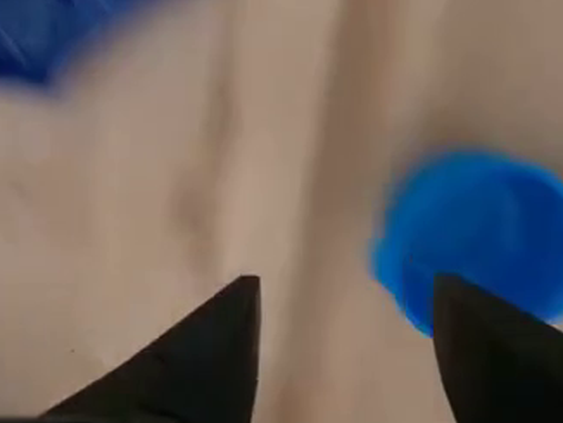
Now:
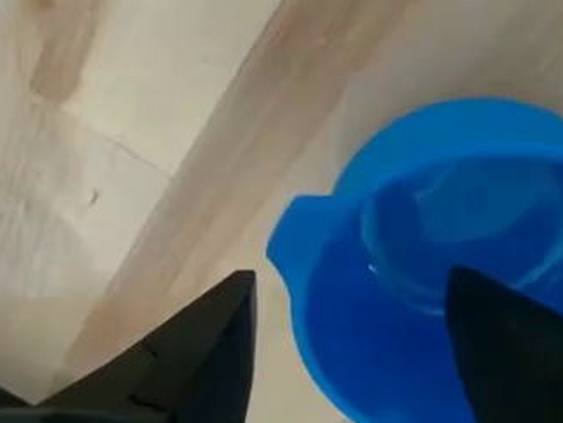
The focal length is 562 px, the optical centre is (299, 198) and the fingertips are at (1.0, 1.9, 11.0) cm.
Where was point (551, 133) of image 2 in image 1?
[479, 165]
